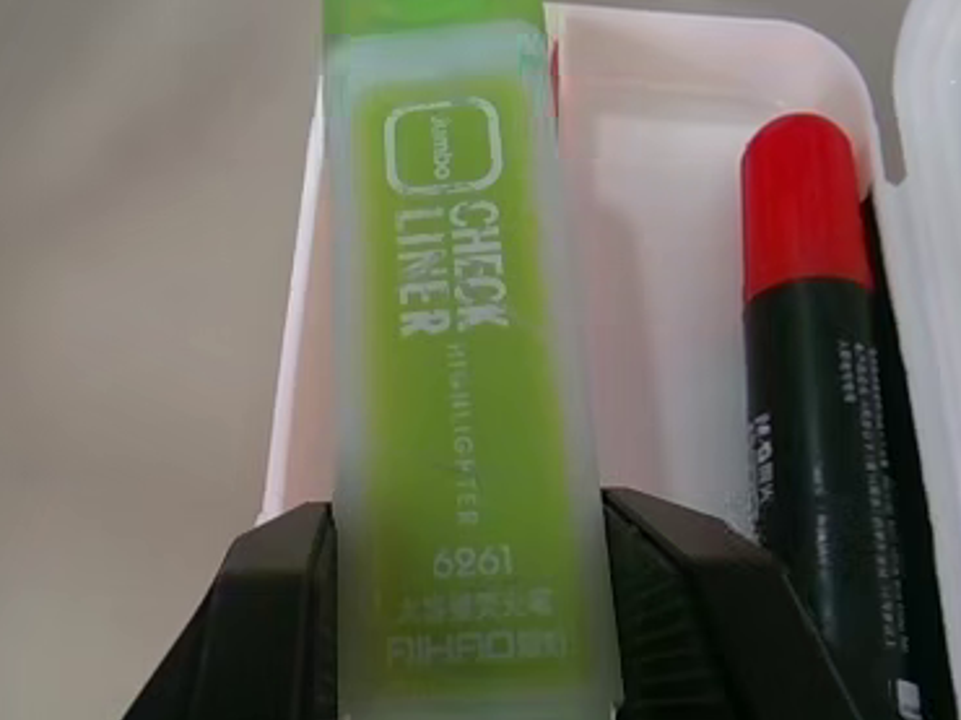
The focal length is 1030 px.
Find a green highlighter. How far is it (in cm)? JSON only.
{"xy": [445, 321], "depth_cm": 9.9}
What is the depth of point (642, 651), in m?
0.082
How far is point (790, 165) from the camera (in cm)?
16.3
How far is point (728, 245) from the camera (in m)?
0.174
